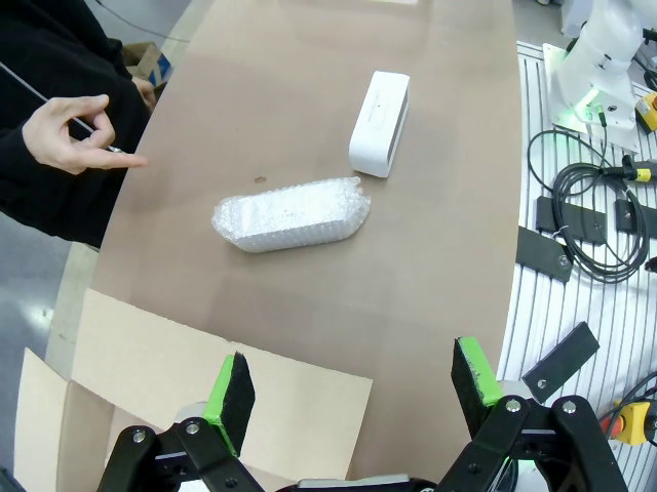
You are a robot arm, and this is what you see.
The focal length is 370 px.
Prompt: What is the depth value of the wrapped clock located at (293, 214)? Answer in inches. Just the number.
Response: 16.0

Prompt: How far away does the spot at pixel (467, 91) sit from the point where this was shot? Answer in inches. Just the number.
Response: 19.8

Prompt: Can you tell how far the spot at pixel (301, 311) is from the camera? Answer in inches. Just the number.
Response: 18.0

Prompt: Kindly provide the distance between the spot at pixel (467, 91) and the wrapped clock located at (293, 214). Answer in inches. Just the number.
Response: 13.2

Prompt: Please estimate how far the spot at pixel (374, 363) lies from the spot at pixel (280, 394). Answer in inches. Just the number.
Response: 5.7

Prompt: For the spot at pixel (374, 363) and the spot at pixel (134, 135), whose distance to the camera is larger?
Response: spot at pixel (134, 135)

